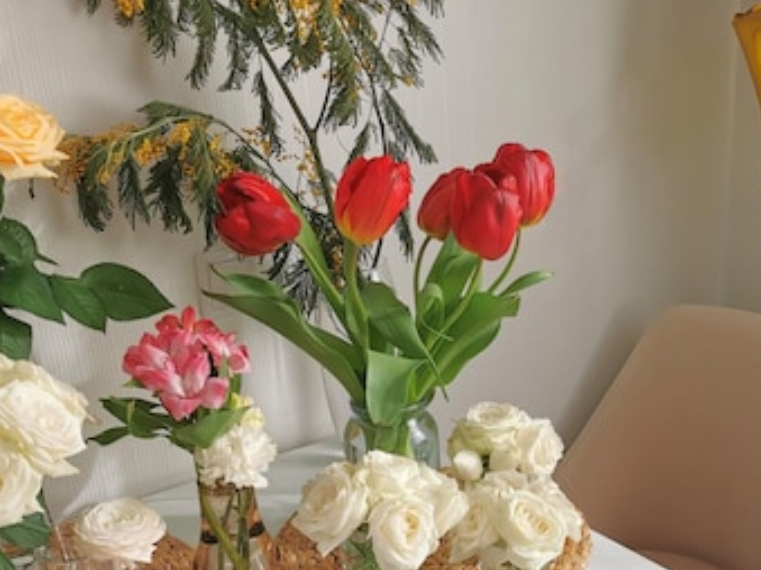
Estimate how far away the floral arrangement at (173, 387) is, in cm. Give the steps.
Edge pixels: (185, 308), (118, 442)
Real size ≈ 13.5 cm
Size in pixels = √((185 - 118)² + (442 - 308)²) = 150 px
Focal length ≈ 1150 px
Distance = focal length × real size / size in pixels = 1150 × 13.5 / 150 = 103.5 cm
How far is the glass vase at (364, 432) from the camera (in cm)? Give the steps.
Edge pixels: (342, 439), (439, 439)
Real size ≈ 10.5 cm
Size in pixels = 439 - 342 = 97 px
Distance = focal length × real size / size in pixels = 1150 × 10.5 / 97 = 124.5 cm
